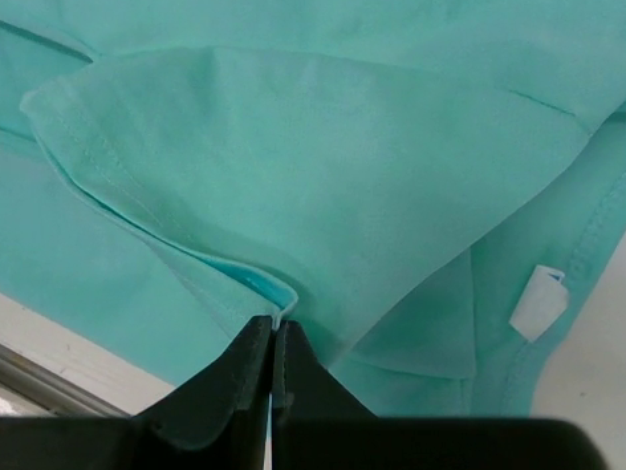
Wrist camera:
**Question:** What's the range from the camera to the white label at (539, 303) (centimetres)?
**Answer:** Estimated at 22.4 cm.

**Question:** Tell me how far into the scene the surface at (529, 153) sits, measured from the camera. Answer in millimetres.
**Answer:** Around 192 mm.

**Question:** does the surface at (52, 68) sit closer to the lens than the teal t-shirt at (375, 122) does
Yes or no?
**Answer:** no

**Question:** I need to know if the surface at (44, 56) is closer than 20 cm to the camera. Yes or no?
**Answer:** no

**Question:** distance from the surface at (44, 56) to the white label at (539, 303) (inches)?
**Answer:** It's about 10.9 in.

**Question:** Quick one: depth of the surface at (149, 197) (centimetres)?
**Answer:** Approximately 19.9 cm.

